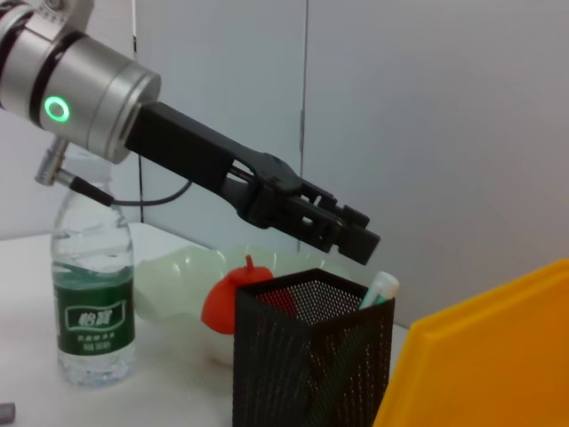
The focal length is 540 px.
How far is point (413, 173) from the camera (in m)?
0.519
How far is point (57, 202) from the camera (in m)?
0.850
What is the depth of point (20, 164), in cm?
80.3
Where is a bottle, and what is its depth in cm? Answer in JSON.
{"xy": [92, 242], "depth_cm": 40.1}
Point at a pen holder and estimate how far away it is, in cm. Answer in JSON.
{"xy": [311, 355], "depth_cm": 28.8}
